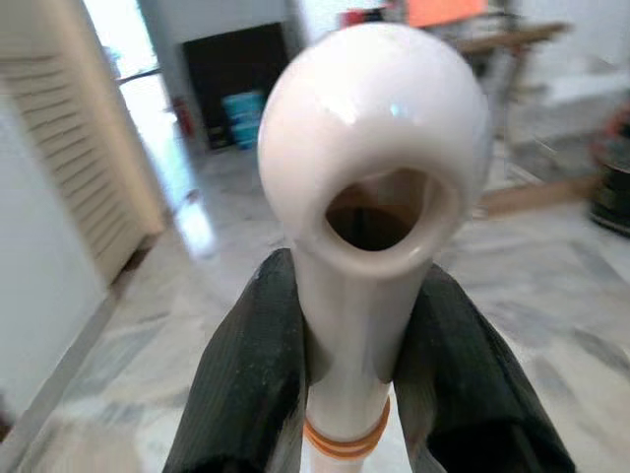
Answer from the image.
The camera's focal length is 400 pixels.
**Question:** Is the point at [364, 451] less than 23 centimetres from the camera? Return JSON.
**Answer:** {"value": true}

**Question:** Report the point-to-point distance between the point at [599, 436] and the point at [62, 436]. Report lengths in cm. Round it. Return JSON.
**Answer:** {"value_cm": 129}

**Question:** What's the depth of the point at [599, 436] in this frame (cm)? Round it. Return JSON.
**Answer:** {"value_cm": 82}

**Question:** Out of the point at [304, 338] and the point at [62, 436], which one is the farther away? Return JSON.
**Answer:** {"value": "point at [62, 436]"}

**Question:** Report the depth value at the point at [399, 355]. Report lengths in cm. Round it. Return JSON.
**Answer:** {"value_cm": 8}

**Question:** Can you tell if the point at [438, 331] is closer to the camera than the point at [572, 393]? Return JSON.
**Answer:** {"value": true}

